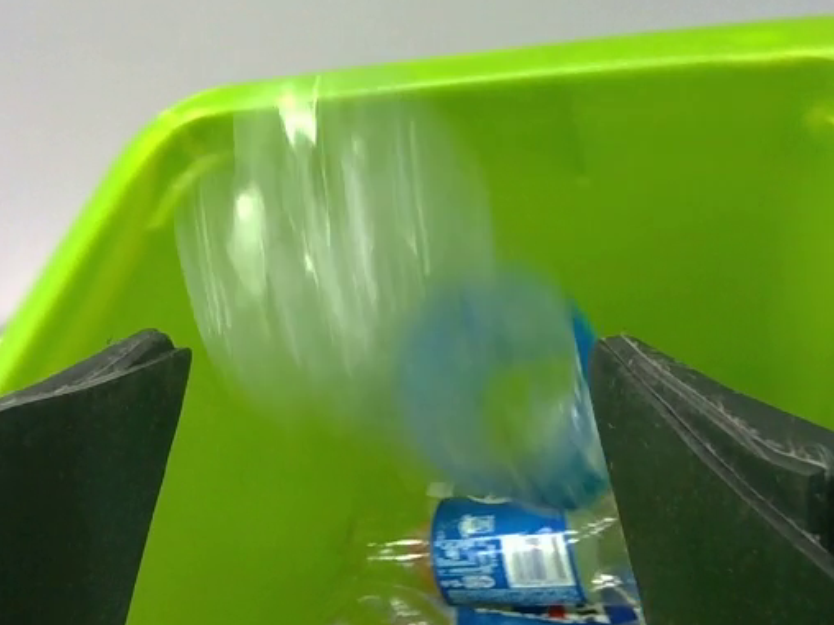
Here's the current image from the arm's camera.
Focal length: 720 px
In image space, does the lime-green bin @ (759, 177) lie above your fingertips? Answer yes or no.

Yes.

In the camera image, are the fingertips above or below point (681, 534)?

The fingertips appear above point (681, 534) in the camera image.

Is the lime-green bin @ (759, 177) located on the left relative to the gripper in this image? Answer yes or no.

No.

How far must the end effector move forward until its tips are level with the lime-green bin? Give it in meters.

Roughly 0.091 metres ahead of the tips.

